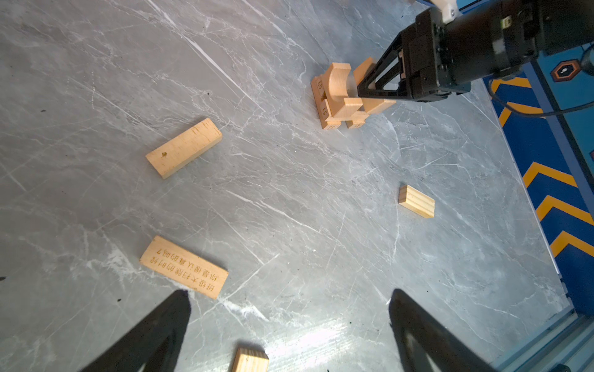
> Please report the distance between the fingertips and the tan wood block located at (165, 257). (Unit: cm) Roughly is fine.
Something like 15 centimetres.
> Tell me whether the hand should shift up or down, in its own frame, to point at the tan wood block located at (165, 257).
It's down.
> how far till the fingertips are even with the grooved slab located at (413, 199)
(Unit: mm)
213 millimetres along the approach axis.
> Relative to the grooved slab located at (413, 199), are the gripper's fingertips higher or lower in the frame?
In the frame, the gripper's fingertips appear lower than the grooved slab located at (413, 199).
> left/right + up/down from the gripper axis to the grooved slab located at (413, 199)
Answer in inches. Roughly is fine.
It's 8 inches to the right and 3 inches down in the gripper's frame.
